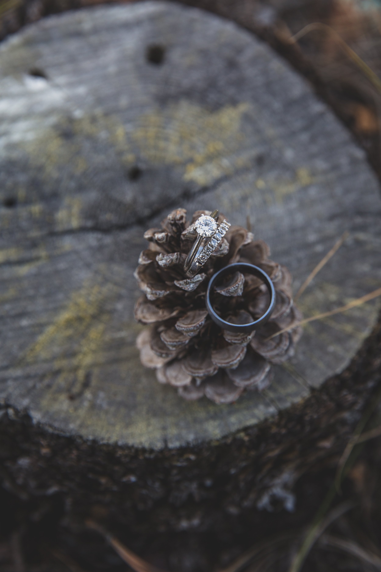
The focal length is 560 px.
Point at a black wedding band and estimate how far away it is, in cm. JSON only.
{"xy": [248, 271], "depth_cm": 18.2}
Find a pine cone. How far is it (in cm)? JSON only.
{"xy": [191, 322], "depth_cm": 17.5}
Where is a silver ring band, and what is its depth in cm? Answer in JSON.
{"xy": [203, 233], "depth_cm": 15.4}
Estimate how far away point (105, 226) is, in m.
0.219
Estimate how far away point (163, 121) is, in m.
0.232
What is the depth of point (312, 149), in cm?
23.2
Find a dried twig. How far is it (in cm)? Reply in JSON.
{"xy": [321, 265], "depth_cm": 21.7}
